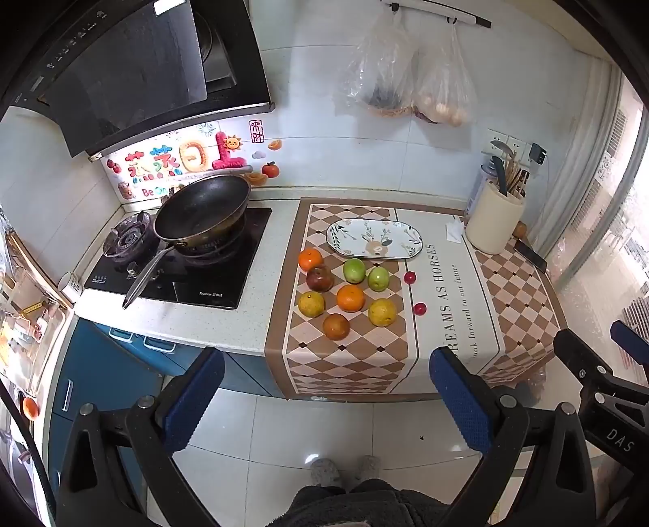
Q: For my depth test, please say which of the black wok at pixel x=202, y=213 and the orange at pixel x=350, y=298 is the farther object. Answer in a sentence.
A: Comparing the orange at pixel x=350, y=298 and the black wok at pixel x=202, y=213, the more distant object is the black wok.
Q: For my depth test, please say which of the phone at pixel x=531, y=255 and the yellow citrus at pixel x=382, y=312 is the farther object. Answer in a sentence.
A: Comparing the yellow citrus at pixel x=382, y=312 and the phone at pixel x=531, y=255, the more distant object is the phone.
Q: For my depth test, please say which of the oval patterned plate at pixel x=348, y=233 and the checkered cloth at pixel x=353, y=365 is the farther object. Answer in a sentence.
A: Comparing the checkered cloth at pixel x=353, y=365 and the oval patterned plate at pixel x=348, y=233, the more distant object is the oval patterned plate.
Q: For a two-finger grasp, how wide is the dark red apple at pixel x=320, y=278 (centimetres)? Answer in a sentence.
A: The width of the dark red apple at pixel x=320, y=278 is 6.4 centimetres.
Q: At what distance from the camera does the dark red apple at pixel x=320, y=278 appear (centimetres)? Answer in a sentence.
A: From the viewpoint of this photo, the dark red apple at pixel x=320, y=278 is 57.3 centimetres away.
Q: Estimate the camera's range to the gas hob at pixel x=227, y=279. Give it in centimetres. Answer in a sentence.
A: From the lens, the gas hob at pixel x=227, y=279 is about 63.0 centimetres away.
